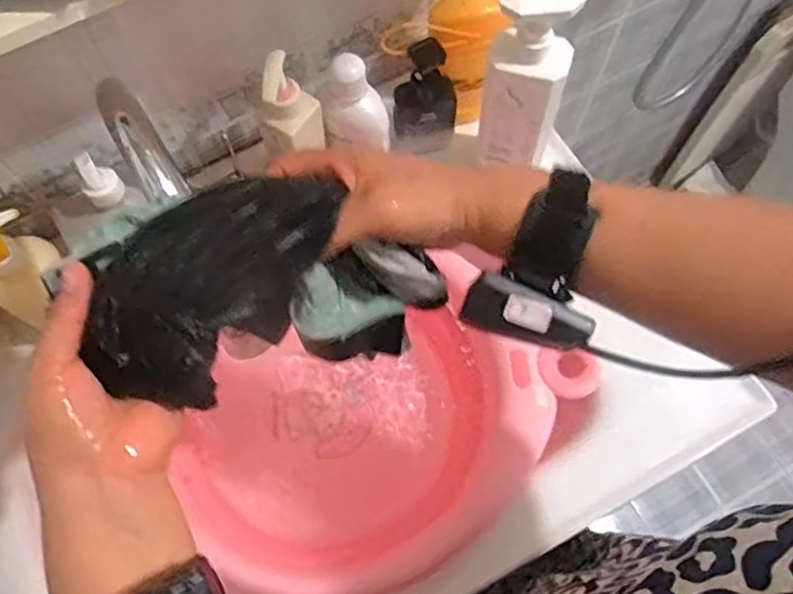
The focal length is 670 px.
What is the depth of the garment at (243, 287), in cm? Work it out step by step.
Edge pixels: (83, 363), (433, 262)
True size ~ 21.2 cm
Size in the image = sqrt((433 - 83)**2 + (363 - 262)**2) = 364 px
Distance from the camera = focal length * true size / size in the image = 670 * 21.2 / 364 = 39.0 cm
